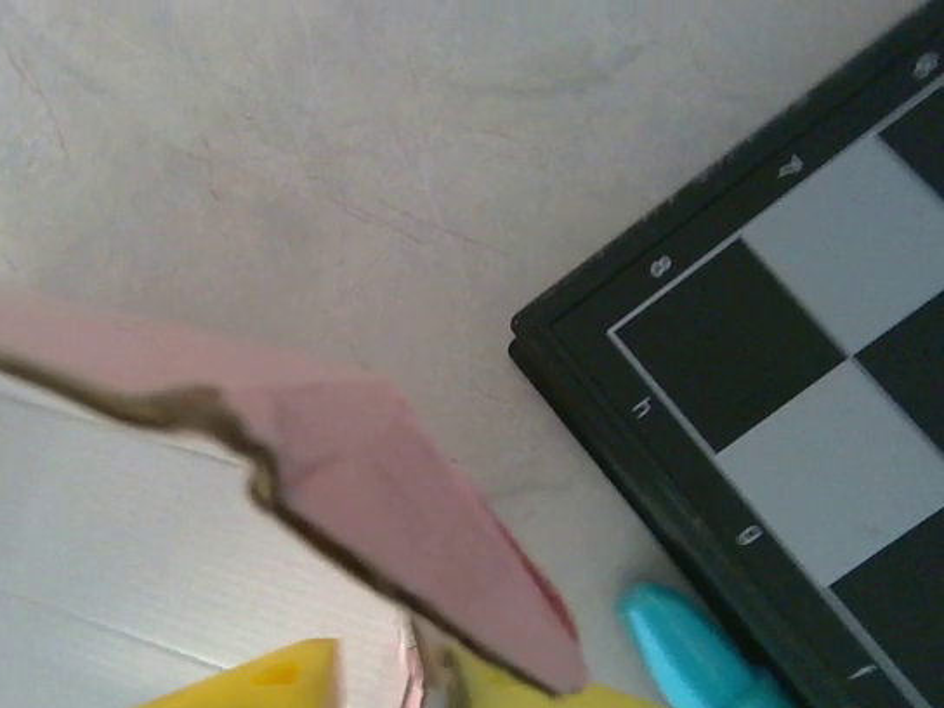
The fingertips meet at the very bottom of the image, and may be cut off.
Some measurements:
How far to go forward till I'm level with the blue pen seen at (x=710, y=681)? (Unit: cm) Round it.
6
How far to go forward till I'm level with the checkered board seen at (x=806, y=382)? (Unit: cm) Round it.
8
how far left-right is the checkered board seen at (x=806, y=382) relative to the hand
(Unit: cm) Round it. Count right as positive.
10
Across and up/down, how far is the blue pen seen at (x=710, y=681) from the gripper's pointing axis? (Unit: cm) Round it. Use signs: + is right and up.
[8, -7]
